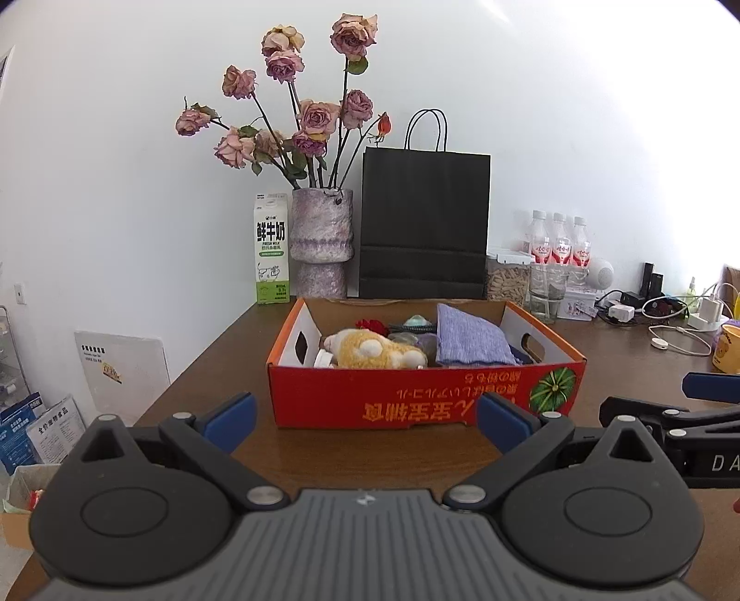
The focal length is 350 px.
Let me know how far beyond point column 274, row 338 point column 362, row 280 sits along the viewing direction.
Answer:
My estimate is 144 millimetres.
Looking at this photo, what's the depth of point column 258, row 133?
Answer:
Close to 623 millimetres.
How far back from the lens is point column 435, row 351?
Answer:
It's 398 millimetres away.
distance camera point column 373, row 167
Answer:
About 648 millimetres from the camera.
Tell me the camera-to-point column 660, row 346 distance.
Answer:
I'd say 511 millimetres.
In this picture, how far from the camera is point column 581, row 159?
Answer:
About 703 millimetres from the camera.
